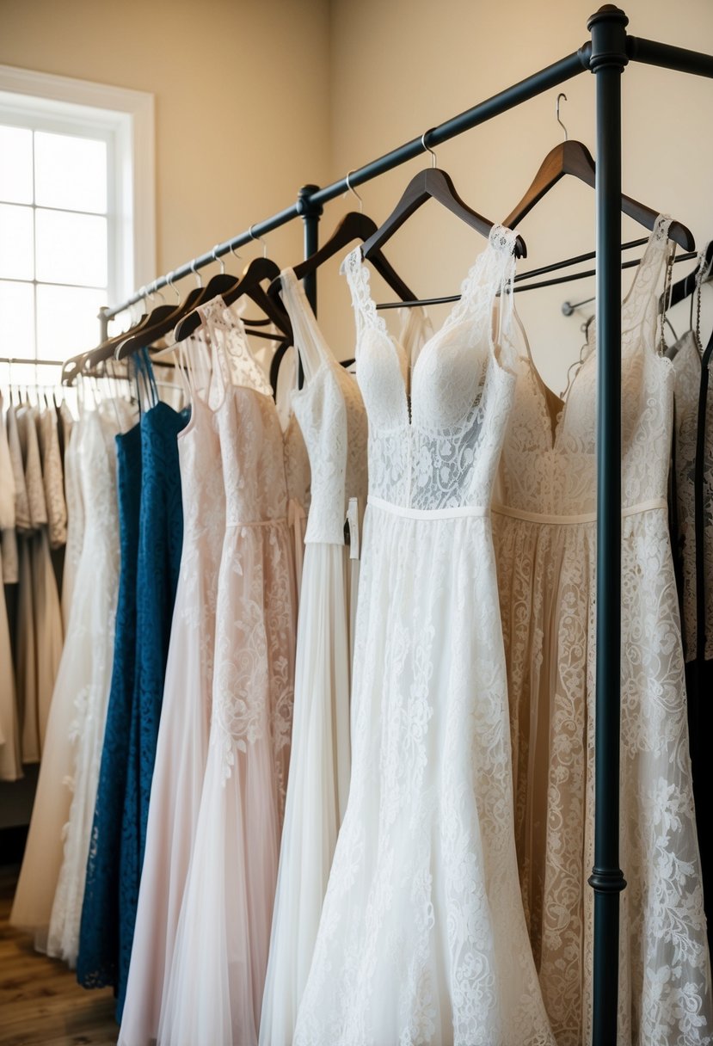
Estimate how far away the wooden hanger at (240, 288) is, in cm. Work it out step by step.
Edge pixels: (176, 328), (289, 328)
Real span ~ 23.1 cm
Span in the image = 289 - 176 = 113 px
Focal length ~ 960 px
Depth = focal length * real span / span in the image = 960 * 23.1 / 113 = 196.2 cm
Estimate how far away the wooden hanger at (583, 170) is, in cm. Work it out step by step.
Edge pixels: (502, 222), (694, 247)
Real span ~ 29.2 cm
Span in the image = sqrt((694 - 502)**2 + (247 - 222)**2) = 194 px
Depth = focal length * real span / span in the image = 960 * 29.2 / 194 = 144.5 cm
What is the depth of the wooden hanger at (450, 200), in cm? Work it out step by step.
Edge pixels: (362, 246), (526, 246)
Real span ~ 26.7 cm
Span in the image = 526 - 362 = 164 px
Depth = focal length * real span / span in the image = 960 * 26.7 / 164 = 156.3 cm
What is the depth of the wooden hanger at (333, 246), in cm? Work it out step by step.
Edge pixels: (269, 292), (414, 295)
Real span ~ 28.3 cm
Span in the image = sqrt((414 - 269)**2 + (295 - 292)**2) = 145 px
Depth = focal length * real span / span in the image = 960 * 28.3 / 145 = 187.4 cm
